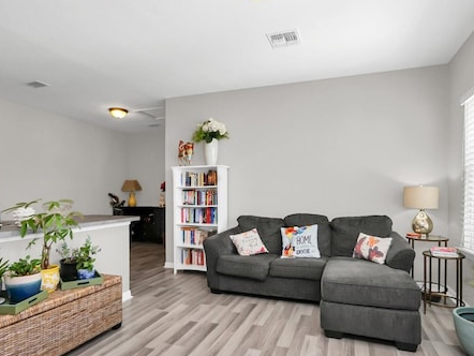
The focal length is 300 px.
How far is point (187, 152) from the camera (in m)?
4.555
